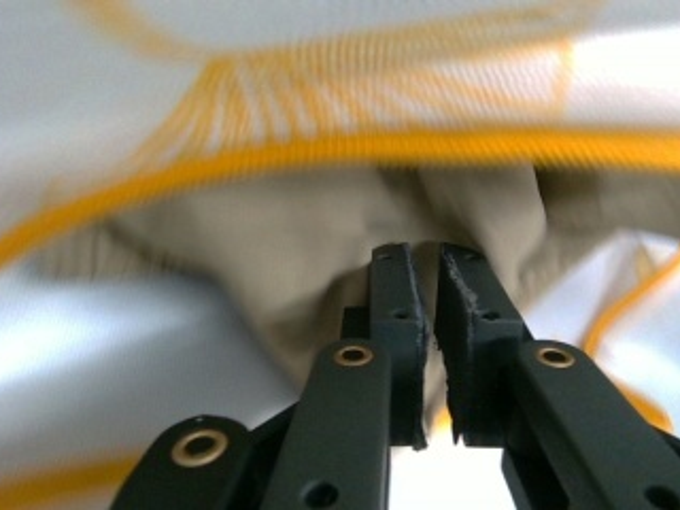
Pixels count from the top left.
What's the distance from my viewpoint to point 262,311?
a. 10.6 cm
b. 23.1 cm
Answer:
a
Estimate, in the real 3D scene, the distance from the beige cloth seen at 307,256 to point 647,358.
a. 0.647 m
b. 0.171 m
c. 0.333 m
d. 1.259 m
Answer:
b
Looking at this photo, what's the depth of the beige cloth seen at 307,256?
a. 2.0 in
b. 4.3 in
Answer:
b
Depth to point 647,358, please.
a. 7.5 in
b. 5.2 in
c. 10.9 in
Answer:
a
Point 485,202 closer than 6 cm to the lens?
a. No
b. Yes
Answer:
a
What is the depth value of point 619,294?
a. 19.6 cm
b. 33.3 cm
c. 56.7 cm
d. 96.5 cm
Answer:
a
